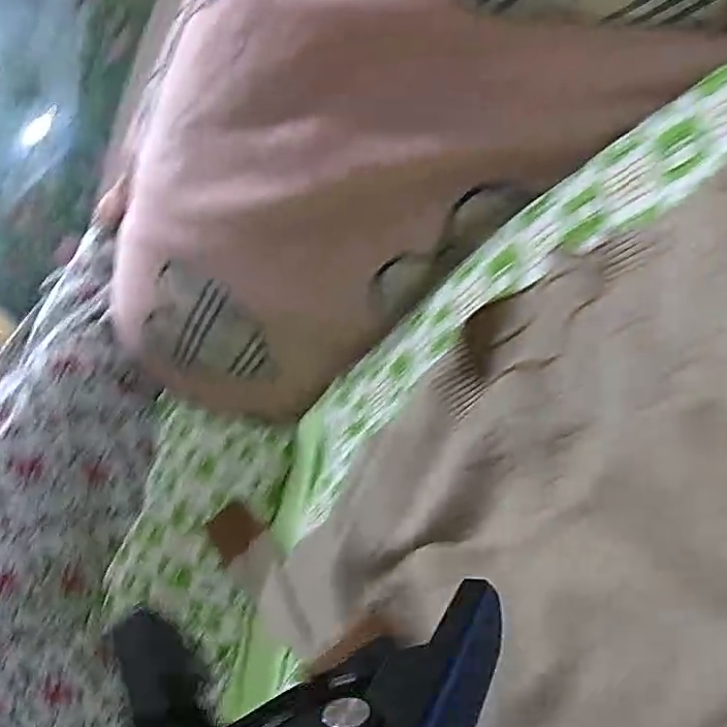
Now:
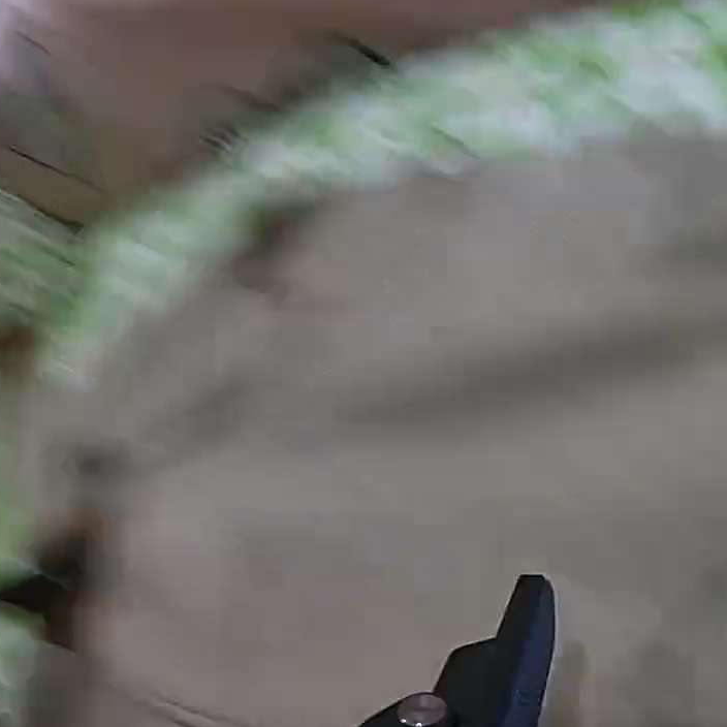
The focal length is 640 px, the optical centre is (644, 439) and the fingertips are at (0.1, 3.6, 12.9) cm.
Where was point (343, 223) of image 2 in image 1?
[538, 303]
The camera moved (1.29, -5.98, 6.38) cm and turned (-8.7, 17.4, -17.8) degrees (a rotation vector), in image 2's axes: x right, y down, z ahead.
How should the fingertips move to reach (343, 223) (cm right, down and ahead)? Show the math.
Same point in image 1: (538, 303)
Lens distortion: too large to triangulate
Depth ≈ 25.5 cm
Right of the camera ≈ -13.6 cm
Down from the camera ≈ -9.8 cm
Offset = (right, down, depth) - fingertips = (-13.6, -9.8, 25.5) - (0.1, 3.6, 12.9) = (-13.7, -13.4, 12.6) cm
Would the fingertips close on that exact spot? no
